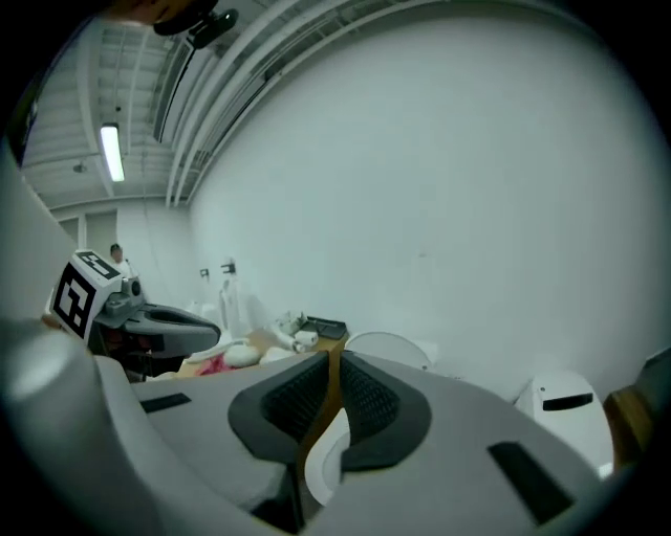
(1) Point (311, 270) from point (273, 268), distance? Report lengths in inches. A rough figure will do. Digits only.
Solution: 15
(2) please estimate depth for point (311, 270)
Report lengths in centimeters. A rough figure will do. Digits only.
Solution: 92
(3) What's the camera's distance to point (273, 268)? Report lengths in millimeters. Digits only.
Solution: 1122
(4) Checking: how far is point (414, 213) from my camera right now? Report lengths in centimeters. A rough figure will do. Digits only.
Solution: 59
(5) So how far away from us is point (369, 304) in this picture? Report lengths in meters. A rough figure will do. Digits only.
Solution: 0.75
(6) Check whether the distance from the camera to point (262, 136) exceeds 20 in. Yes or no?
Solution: Yes
